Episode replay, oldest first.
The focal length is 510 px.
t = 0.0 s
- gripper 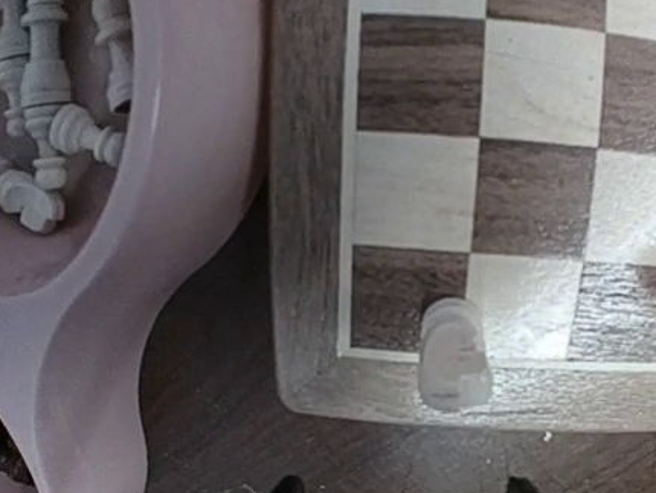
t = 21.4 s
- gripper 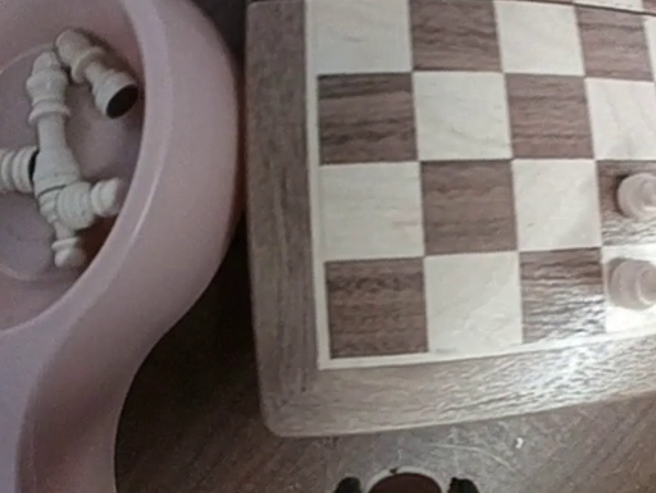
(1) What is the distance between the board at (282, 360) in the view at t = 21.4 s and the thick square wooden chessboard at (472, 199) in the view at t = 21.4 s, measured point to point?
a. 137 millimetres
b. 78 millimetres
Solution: b
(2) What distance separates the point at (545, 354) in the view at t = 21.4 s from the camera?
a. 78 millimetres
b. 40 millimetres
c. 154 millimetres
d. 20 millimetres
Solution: c
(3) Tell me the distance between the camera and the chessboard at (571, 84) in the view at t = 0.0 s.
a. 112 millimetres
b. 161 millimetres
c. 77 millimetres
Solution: a
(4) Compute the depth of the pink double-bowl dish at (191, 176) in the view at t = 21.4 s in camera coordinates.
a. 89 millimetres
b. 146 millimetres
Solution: b
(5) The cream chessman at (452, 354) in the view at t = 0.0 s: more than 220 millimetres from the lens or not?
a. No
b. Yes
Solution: a
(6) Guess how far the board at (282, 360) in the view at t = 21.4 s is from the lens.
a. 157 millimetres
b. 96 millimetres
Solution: a
